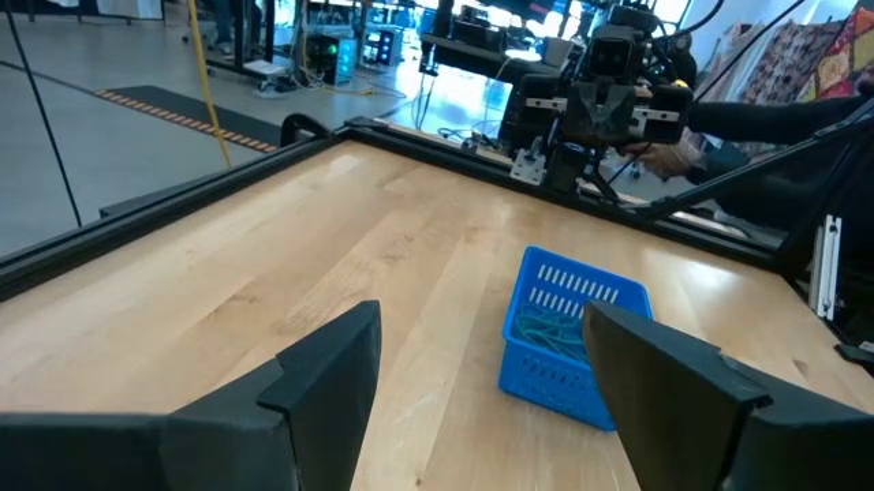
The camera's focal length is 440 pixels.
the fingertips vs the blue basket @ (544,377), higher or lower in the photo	higher
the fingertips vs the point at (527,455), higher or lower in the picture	higher
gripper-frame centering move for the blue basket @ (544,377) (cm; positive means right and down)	6.0, 12.8
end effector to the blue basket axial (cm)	15.6
